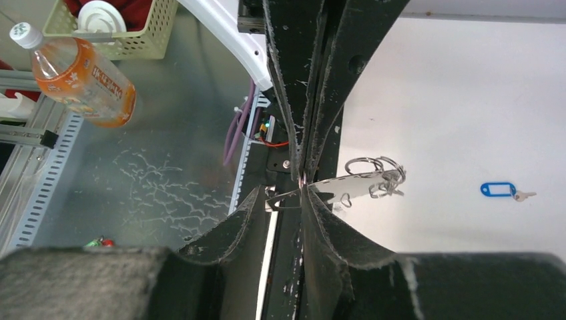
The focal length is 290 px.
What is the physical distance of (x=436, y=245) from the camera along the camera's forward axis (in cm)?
42.2

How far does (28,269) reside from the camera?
3.2cm

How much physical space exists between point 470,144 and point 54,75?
642 millimetres

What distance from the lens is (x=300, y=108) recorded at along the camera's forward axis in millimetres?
135

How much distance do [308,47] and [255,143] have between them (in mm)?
394

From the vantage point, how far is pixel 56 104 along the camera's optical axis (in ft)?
1.920

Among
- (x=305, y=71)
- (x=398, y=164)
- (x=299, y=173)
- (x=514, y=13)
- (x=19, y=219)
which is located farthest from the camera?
(x=514, y=13)

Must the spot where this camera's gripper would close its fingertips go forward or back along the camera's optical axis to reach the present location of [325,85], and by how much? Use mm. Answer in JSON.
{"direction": "back", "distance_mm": 24}

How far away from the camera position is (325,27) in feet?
0.356

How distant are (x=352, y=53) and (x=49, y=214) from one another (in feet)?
1.986

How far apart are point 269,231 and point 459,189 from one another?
30.4 cm

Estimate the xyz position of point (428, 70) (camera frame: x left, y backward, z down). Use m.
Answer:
(-0.260, -0.519, -0.163)

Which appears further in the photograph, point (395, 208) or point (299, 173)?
point (395, 208)

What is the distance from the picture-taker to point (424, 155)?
46.8cm

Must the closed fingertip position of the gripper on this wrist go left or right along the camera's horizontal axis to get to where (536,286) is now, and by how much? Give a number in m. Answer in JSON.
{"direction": "right", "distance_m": 0.029}

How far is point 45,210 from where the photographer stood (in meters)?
0.506

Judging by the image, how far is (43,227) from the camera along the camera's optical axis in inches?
19.51

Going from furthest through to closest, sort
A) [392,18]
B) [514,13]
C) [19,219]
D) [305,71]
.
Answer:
[514,13] > [19,219] > [305,71] > [392,18]

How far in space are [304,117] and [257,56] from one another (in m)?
0.253

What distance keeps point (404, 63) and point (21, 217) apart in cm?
74.5

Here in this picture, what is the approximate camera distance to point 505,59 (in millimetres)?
509

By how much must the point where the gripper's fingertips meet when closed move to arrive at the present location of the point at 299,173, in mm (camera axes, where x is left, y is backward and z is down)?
(-9, -12, -9)

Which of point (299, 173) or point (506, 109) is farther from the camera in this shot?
point (506, 109)

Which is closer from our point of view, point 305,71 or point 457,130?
point 305,71

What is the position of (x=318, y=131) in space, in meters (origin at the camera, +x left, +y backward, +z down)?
(-0.017, -0.144, -0.014)

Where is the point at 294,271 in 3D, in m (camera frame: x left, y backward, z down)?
(-0.014, -0.430, 0.166)

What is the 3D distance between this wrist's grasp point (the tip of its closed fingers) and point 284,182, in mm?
325
